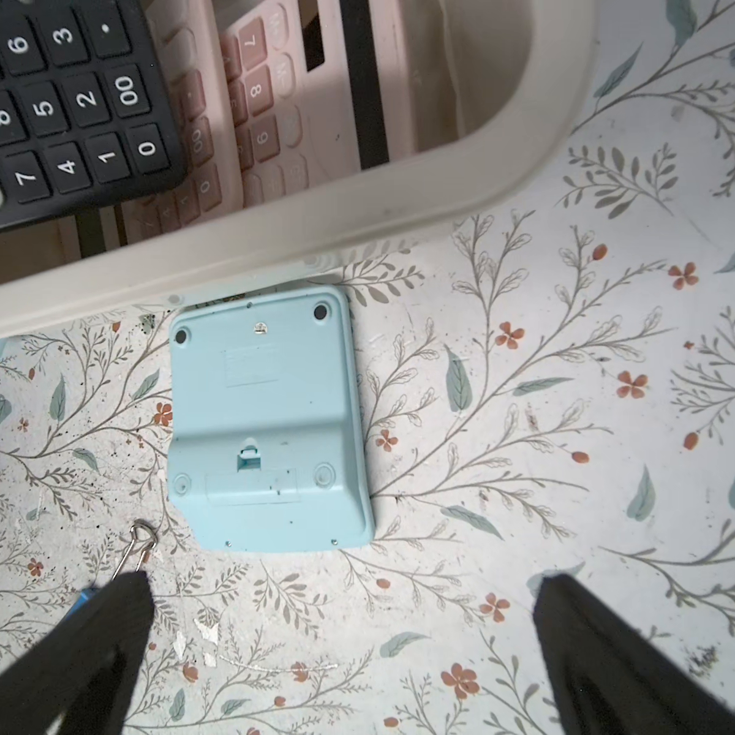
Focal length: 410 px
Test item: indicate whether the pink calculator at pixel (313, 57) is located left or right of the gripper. Left
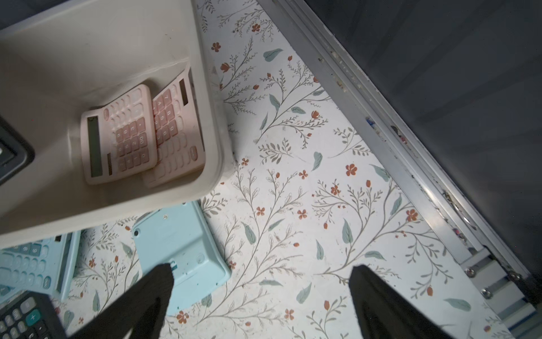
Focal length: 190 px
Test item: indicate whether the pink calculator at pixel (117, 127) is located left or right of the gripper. Left
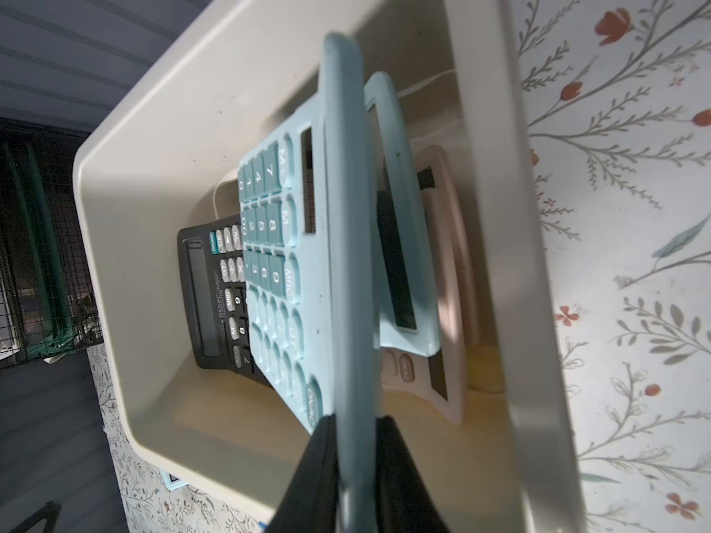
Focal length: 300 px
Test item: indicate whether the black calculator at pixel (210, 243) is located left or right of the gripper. Left
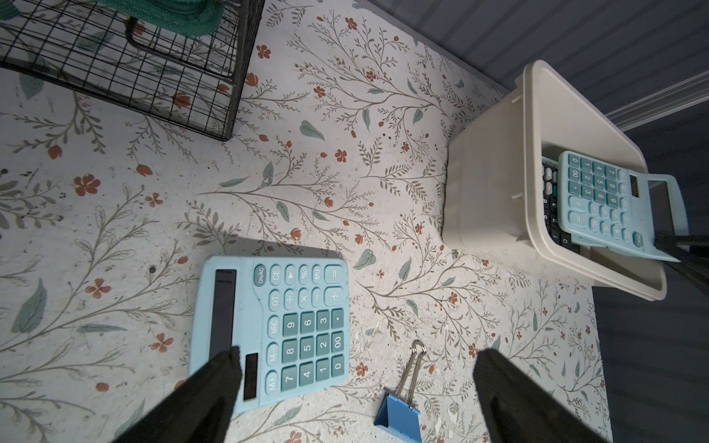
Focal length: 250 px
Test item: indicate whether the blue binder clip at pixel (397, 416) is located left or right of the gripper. Right
